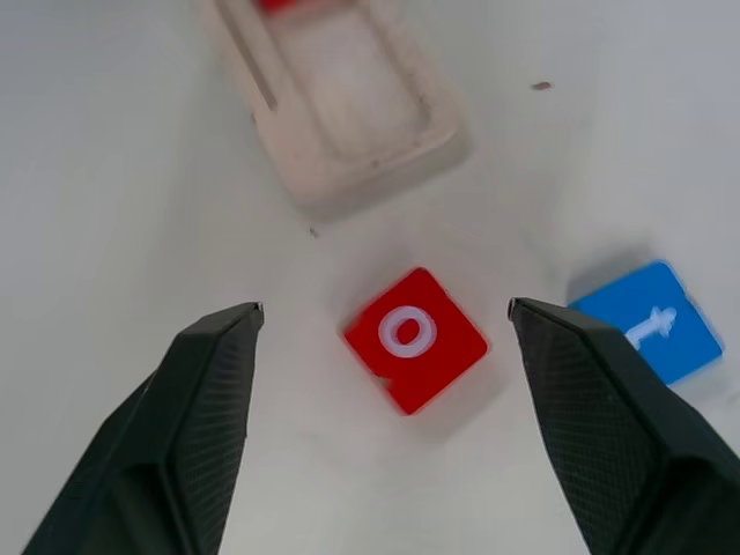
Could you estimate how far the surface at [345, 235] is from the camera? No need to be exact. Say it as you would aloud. Seventeen centimetres.
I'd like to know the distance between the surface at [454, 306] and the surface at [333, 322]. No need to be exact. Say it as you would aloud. Four centimetres.
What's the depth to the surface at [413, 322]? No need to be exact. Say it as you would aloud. Fifteen centimetres.
